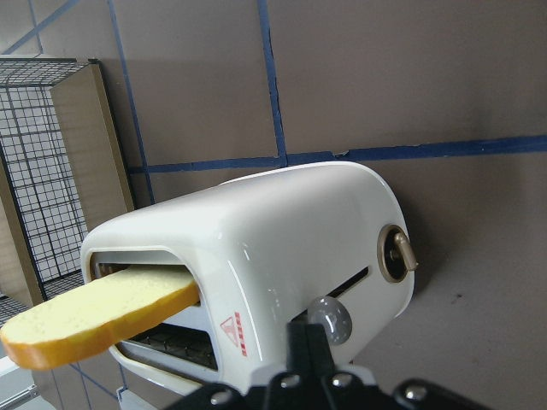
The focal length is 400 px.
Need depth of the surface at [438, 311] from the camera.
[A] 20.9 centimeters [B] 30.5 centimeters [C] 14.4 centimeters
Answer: [B] 30.5 centimeters
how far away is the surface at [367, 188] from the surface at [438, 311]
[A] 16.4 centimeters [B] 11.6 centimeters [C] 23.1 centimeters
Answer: [B] 11.6 centimeters
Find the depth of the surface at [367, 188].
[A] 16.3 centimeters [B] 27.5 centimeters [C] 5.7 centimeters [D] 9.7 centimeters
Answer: [B] 27.5 centimeters
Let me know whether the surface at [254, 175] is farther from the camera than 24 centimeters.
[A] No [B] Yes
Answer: [B] Yes
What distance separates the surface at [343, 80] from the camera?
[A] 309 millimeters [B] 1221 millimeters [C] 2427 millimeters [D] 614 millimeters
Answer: [A] 309 millimeters
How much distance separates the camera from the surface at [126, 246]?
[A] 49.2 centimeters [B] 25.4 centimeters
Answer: [B] 25.4 centimeters
